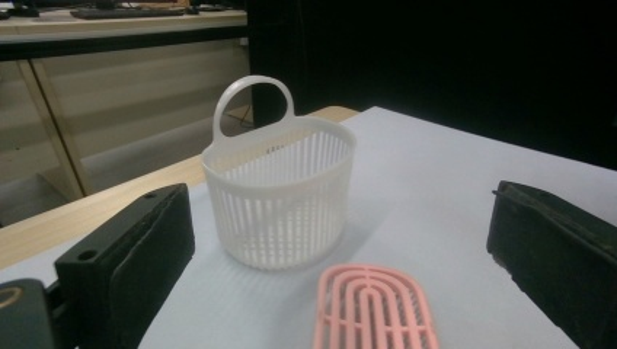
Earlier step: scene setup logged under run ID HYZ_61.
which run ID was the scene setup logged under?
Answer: The scene setup was logged under run ID HYZ_61.
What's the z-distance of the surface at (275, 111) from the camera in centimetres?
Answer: The camera is 136.9 cm from the surface at (275, 111).
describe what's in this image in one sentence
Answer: A wrist or gripper camera view with dark gripper fingers at both sides, looking at a slotted plastic container with a loop handle and a pink slotted item on a white-covered table.
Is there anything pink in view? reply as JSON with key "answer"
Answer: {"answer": "yes"}
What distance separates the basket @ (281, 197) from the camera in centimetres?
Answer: The depth is 22.0 cm.
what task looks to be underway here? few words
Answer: Probably picking up a tabletop item
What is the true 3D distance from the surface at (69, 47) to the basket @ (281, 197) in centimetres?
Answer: It comes to 88.6 cm.
